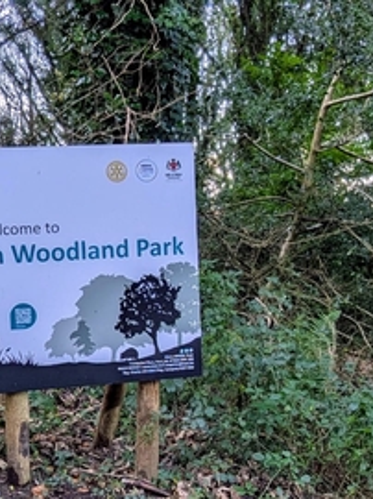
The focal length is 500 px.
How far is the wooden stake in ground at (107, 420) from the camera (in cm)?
291.8
